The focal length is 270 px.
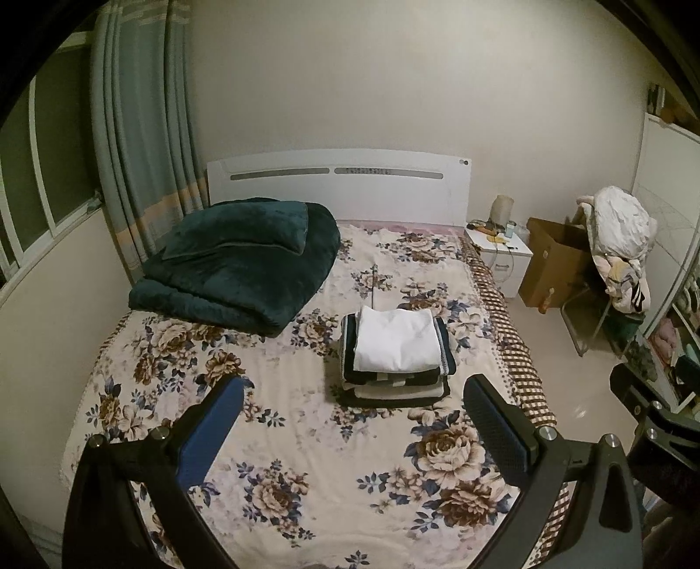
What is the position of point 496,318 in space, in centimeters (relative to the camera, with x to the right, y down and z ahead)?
(59.4, 9.4, 96.9)

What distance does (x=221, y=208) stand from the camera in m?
1.15

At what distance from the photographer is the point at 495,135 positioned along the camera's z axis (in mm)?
1314

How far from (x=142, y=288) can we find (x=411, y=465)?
1248mm

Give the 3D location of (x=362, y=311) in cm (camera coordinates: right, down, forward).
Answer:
(3.4, 4.3, 72.1)

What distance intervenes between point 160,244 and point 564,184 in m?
2.84

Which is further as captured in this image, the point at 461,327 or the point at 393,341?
the point at 461,327

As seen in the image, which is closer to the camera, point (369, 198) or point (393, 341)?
point (393, 341)

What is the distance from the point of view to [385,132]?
1404 mm

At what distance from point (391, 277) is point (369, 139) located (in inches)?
35.91

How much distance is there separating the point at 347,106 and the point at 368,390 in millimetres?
1523

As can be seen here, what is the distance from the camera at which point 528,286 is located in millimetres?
1678

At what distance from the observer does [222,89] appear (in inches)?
47.75

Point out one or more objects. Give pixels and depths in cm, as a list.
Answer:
- stack mid-bed (271, 442): 61.8 cm

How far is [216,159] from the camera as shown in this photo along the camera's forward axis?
1.54m

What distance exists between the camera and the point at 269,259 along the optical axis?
1015mm

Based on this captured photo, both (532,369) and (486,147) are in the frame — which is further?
(486,147)

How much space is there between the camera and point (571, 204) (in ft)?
4.92
